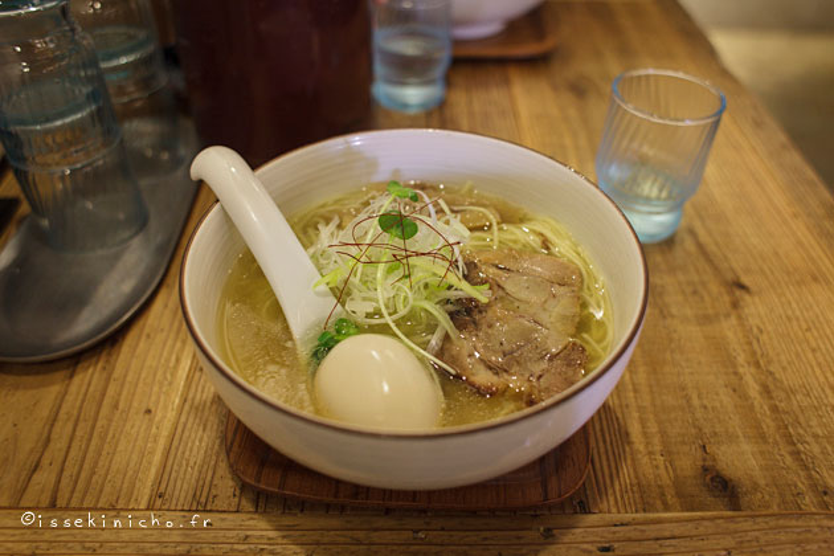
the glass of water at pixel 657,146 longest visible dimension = 3.7 inches.
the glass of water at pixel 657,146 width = 2.3 inches.
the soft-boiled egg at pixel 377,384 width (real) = 1.4 inches.
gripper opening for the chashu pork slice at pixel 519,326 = 2.3 inches.
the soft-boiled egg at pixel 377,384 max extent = 1.9 inches.
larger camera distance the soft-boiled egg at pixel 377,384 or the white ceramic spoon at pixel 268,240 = The white ceramic spoon.
